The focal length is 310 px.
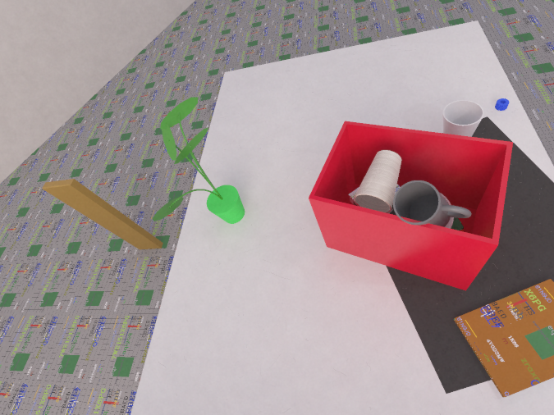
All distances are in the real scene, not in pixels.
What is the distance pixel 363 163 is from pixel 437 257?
275 mm

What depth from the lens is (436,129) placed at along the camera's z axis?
827 millimetres

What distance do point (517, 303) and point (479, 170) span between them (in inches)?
10.18

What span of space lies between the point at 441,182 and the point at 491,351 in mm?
331

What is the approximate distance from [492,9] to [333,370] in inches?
102.62

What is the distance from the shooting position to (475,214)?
67.4 centimetres

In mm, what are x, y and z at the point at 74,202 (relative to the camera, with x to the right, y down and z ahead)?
(-877, -25, 1383)

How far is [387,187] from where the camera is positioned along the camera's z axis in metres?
0.54

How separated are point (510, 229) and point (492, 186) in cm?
16.2

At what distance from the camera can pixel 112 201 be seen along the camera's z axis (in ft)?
6.89

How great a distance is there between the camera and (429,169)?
0.64 metres

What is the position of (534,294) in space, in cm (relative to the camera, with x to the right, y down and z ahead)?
(48.2, 16.3, 56.1)

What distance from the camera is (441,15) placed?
2149 millimetres

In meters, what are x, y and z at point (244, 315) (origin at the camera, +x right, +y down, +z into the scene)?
(-0.073, 0.245, 0.717)

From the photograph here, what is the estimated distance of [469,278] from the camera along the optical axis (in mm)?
554

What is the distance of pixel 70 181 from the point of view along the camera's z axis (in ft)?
4.17

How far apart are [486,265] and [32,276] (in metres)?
2.33

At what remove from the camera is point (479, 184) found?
608 mm
